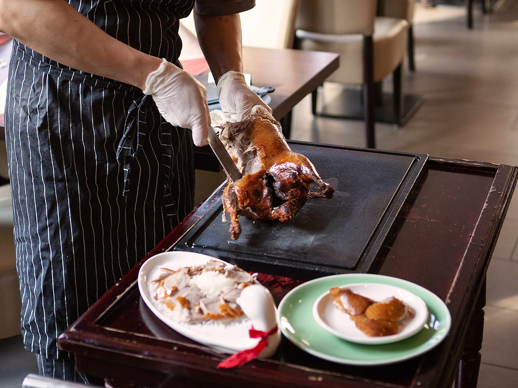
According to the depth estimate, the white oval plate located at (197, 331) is 1.30 metres from the camera.
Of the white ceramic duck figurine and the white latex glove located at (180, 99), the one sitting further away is the white latex glove.
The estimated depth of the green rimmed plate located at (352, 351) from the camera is 1.27 metres.
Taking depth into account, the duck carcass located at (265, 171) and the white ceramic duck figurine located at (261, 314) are 0.46 metres apart.
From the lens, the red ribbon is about 1.26 metres away.
